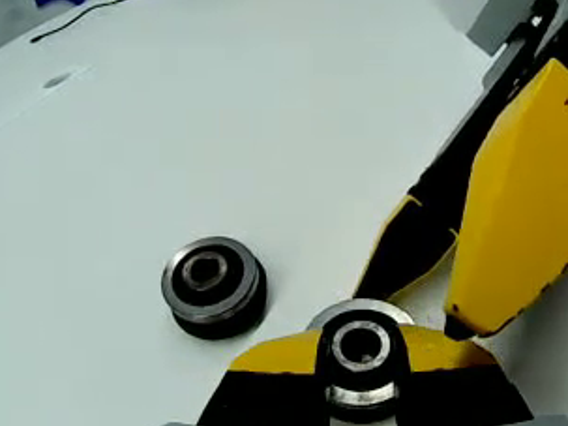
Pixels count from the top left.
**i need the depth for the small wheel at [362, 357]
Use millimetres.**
It's about 125 mm away.

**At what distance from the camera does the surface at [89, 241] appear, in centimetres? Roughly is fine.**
21 cm, roughly.

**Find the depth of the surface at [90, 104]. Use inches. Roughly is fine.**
It's 14 in away.

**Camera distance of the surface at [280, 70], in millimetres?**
Close to 327 mm.

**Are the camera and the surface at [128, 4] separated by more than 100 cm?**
Nope.

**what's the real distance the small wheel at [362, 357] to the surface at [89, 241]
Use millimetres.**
Close to 164 mm.

